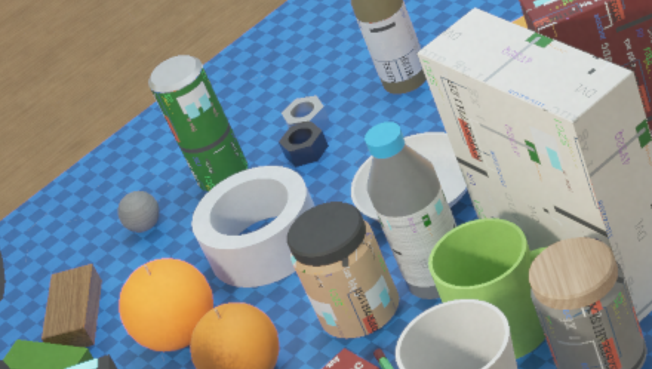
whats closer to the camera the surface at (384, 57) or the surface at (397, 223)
The surface at (397, 223) is closest.
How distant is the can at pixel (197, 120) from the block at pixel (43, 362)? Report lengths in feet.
That's roughly 0.9 ft.
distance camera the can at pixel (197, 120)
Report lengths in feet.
Depth: 5.5 ft.
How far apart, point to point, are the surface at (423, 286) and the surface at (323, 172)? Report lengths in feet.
Approximately 0.8 ft.
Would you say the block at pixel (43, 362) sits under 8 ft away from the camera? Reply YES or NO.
YES
